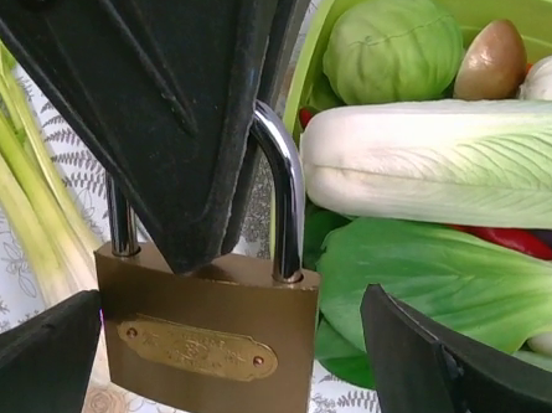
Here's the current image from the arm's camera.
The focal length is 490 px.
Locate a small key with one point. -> Small key not visible.
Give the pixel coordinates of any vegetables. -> (483, 164)
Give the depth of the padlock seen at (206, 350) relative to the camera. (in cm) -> 13.1
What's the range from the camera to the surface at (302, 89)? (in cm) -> 34.4
